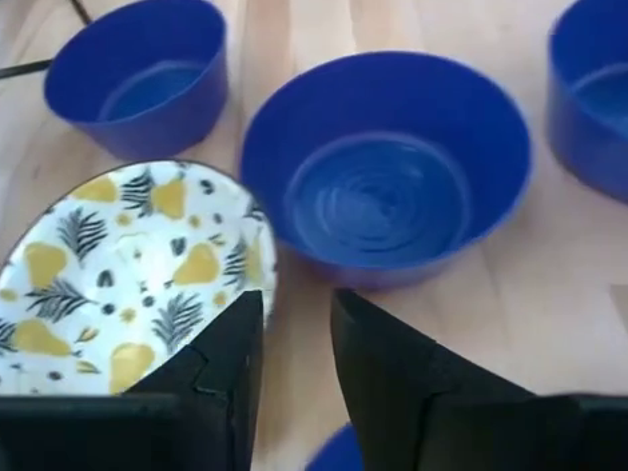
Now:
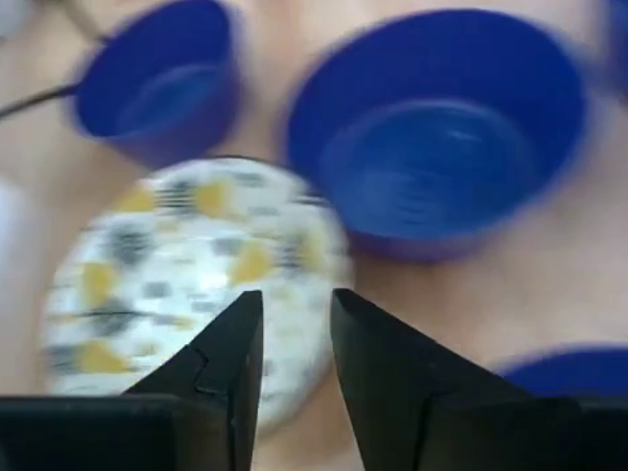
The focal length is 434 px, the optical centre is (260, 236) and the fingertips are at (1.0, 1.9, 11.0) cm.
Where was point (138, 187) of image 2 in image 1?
[104, 178]
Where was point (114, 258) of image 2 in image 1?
[70, 243]
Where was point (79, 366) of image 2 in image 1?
[22, 345]
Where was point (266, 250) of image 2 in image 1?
[215, 255]
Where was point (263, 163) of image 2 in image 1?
[220, 173]
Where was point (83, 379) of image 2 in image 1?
[25, 359]
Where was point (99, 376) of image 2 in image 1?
[42, 357]
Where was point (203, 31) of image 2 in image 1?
[195, 30]
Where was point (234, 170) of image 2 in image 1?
[195, 175]
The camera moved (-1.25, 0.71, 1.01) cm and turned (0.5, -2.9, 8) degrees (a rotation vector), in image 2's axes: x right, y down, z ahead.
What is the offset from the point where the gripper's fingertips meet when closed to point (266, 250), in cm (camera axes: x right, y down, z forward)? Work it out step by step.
Same point in image 1: (215, 255)
Lens distortion: small
Corrected for the turn = (215, 255) rotated by (-0.5, 2.9, -8) degrees = (240, 263)
Disparity in x = 240 - 266 = -26 px
Pixels from centre = 240 - 260 = -20 px
Depth = (focal length * move right - pixels from centre * move ahead) / disparity = (434 * (-1.25) - (-20) * 1.01) / (-26) = (-542.5 - (-20.2)) / (-26) = -522.3 / (-26) = 20.1 cm
Right of the camera = (x - centre x) * depth / focal length = (266 - 260) * 20.1 / 434 = 0.3 cm
Down from the camera = (y - centre y) * depth / focal length = (250 - 236) * 20.1 / 434 = 0.6 cm
Offset = (right, down, depth) - fingertips = (0.3, 0.6, 20.1) - (1.0, 1.9, 11.0) = (-0.7, -1.3, 9.1) cm
Is that point where the fingertips would close? no
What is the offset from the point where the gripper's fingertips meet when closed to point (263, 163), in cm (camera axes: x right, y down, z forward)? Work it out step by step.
Same point in image 1: (220, 173)
Lens distortion: small
Corrected for the turn = (220, 173) rotated by (-0.5, 2.9, -8) degrees = (234, 182)
Disparity in x = 234 - 263 = -29 px
Pixels from centre = 234 - 260 = -26 px
Depth = (focal length * move right - pixels from centre * move ahead) / disparity = (434 * (-1.25) - (-26) * 1.01) / (-29) = (-542.5 - (-26.26)) / (-29) = -516.24 / (-29) = 17.8 cm
Right of the camera = (x - centre x) * depth / focal length = (263 - 260) * 17.8 / 434 = 0.1 cm
Down from the camera = (y - centre y) * depth / focal length = (163 - 236) * 17.8 / 434 = -3.0 cm
Offset = (right, down, depth) - fingertips = (0.1, -3.0, 17.8) - (1.0, 1.9, 11.0) = (-0.9, -4.9, 6.8) cm
Is that point where the fingertips would close? no
